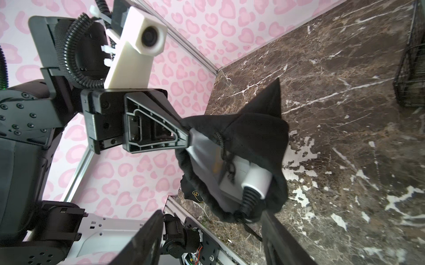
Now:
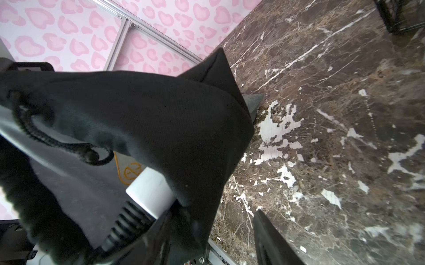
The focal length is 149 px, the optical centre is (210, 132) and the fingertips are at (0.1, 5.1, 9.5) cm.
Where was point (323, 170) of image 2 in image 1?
[334, 198]
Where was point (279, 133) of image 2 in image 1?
[296, 159]
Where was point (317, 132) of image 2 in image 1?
[331, 166]
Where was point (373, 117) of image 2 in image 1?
[378, 165]
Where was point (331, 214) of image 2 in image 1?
[337, 234]
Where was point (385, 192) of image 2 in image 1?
[382, 224]
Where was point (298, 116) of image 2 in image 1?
[315, 149]
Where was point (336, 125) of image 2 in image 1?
[347, 165]
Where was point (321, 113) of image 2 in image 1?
[336, 152]
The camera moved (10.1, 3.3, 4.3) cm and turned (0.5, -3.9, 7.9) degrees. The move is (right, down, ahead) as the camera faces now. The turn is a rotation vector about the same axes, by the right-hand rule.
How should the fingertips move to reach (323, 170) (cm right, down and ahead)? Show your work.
In image 1: (334, 198)
Lens distortion: small
Without the rotation = (334, 198) rotated by (-0.5, 3.9, -7.9) degrees = (361, 184)
Parallax in x = 361 - 323 = 38 px
Pixels from centre = 361 - 210 = 151 px
Depth = (focal length * move right - pixels from centre * move ahead) / parallax = (149 * 10.1 - 151 * 4.3) / 38 = (1504.9 - 649.3) / 38 = 855.6 / 38 = 22.5 cm
Right of the camera ~ 17.1 cm
Down from the camera ~ 5.3 cm
Offset = (right, down, depth) - fingertips = (17.1, 5.3, 22.5) - (0.1, 5.1, 9.5) = (17.0, 0.2, 13.0) cm
Is that point where the fingertips would close? no
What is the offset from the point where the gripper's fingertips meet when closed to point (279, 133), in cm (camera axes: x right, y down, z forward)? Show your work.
In image 1: (296, 159)
Lens distortion: small
Without the rotation = (296, 159) rotated by (-0.5, 3.9, -7.9) degrees = (313, 148)
Parallax in x = 313 - 279 = 34 px
Pixels from centre = 313 - 210 = 103 px
Depth = (focal length * move right - pixels from centre * move ahead) / parallax = (149 * 10.1 - 103 * 4.3) / 34 = (1504.9 - 442.9) / 34 = 1062 / 34 = 31.2 cm
Right of the camera = (x - centre x) * depth / focal length = (279 - 210) * 31.2 / 149 = 14.4 cm
Down from the camera = (y - centre y) * depth / focal length = (133 - 132) * 31.2 / 149 = 0.2 cm
Offset = (right, down, depth) - fingertips = (14.4, 0.2, 31.2) - (0.1, 5.1, 9.5) = (14.3, -4.9, 21.7) cm
Is that point where the fingertips would close? no
